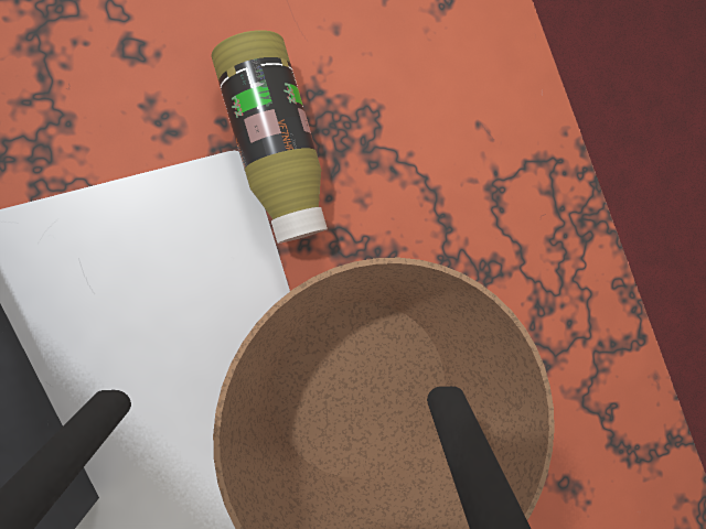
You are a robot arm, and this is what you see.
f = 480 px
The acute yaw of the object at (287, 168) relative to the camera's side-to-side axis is 74°.
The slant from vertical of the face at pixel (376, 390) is 90°.
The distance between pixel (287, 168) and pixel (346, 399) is 14.6 cm.
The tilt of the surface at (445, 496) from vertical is 19°.
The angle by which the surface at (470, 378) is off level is 67°.
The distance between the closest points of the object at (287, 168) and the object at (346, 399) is 2.9 cm.
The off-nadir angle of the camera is 9°.
